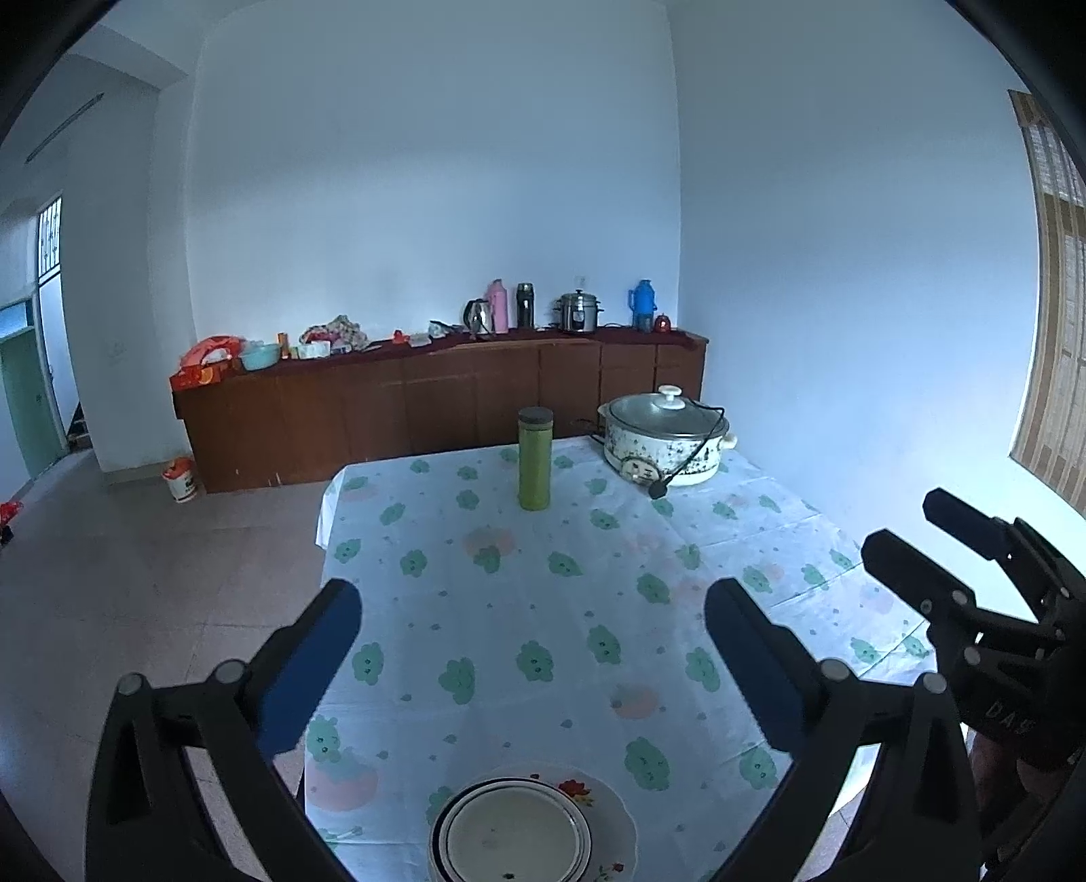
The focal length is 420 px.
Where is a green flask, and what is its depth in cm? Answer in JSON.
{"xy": [533, 456], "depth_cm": 74.1}
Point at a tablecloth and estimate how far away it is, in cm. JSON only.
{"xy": [543, 610], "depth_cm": 56.1}
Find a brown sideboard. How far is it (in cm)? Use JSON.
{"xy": [434, 401], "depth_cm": 243.6}
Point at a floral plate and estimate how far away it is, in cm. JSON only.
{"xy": [611, 815], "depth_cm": 26.4}
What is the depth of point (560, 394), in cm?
259.6
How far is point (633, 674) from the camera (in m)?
0.46
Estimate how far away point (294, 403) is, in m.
2.21
